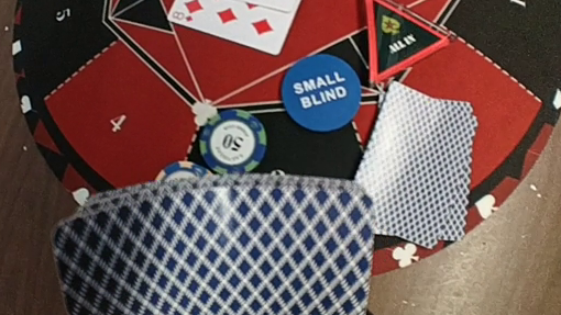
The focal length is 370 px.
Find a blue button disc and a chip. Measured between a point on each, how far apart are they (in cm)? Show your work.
Blue button disc: pixel (321, 92), depth: about 21.8 cm
Chip: pixel (233, 141), depth: about 22.0 cm
Difference across the image: about 6.0 cm
Depth difference = 22.0 - 21.8 = 0.2 cm
Total distance = sqrt(difference across the image^2 + depth difference^2) = sqrt(6.0^2 + 0.2^2) = 6.0 cm
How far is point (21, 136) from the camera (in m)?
0.267
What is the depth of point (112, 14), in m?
0.270
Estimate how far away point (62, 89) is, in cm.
26.5
